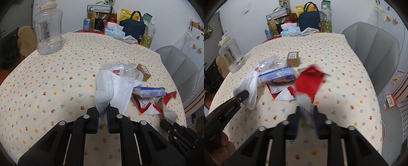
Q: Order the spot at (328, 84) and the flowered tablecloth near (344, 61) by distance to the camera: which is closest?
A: The spot at (328, 84)
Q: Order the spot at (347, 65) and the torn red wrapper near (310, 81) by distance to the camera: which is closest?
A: The torn red wrapper near (310, 81)
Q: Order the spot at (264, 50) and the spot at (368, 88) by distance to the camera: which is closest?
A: The spot at (368, 88)
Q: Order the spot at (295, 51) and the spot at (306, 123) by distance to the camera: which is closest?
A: The spot at (306, 123)
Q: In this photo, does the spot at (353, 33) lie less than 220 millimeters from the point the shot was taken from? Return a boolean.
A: False
